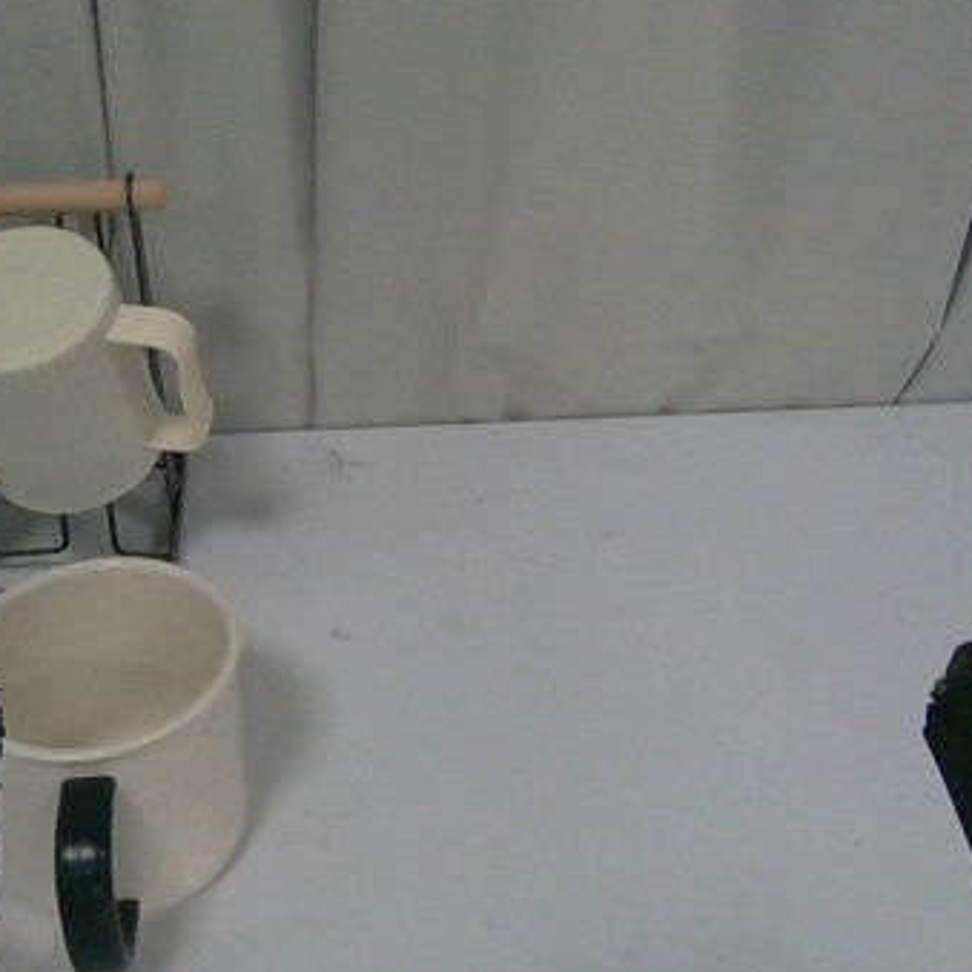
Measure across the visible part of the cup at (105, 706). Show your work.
Actual size ≈ 12.0 cm
Opposite edges: (69, 565), (157, 910)
Apparent size = √((157 - 69)² + (910 - 565)²) = 356 px
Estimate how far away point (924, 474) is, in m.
0.61
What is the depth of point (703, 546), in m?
0.55
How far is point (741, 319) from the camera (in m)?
0.61
